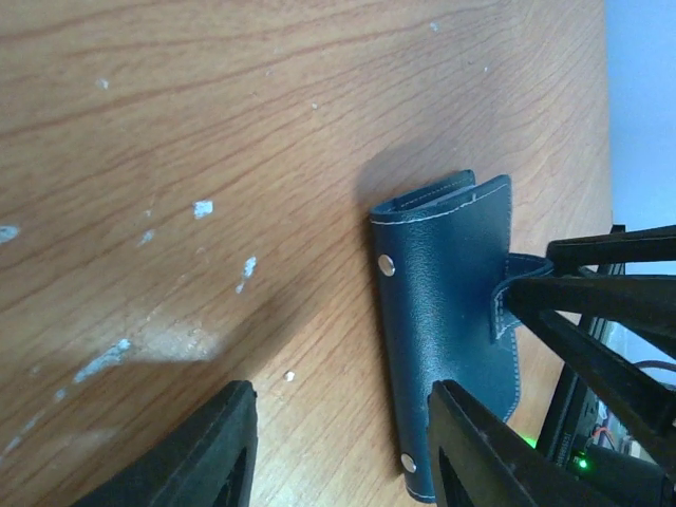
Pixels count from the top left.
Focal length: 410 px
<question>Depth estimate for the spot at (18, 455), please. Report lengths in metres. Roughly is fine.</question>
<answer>Looks like 0.07m.</answer>
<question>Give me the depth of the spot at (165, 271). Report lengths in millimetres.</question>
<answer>Approximately 82mm.</answer>
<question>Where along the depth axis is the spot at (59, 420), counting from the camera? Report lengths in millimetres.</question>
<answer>Somewhere near 70mm.</answer>
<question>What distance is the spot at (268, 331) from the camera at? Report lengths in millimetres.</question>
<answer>I'd estimate 103mm.</answer>
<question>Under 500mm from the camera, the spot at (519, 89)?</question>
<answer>yes</answer>
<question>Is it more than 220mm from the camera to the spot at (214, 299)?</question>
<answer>no</answer>
